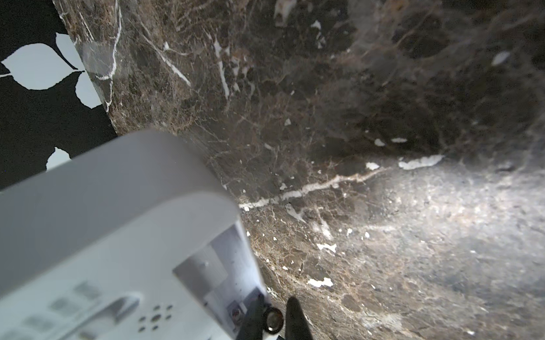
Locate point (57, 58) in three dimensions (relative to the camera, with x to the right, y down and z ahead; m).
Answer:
(-0.432, -0.209, 0.451)

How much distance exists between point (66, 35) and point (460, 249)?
68.6 cm

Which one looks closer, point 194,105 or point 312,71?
point 312,71

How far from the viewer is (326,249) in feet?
0.56

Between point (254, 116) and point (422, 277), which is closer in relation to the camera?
point (422, 277)

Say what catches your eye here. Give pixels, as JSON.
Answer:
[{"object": "battery", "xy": [274, 320]}]

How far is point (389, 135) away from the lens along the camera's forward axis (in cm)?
11.0

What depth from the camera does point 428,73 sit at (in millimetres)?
92

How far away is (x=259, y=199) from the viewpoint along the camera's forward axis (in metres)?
0.21

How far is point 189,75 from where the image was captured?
0.680ft

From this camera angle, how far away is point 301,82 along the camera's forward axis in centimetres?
13.3

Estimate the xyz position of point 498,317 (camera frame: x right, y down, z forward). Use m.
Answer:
(0.113, 0.069, 0.107)

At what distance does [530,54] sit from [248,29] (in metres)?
0.13

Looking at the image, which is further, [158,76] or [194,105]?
[158,76]

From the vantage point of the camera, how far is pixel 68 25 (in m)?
0.40

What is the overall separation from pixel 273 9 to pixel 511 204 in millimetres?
143

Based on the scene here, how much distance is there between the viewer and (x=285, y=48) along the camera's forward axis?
0.13 m

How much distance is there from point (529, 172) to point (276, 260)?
197mm
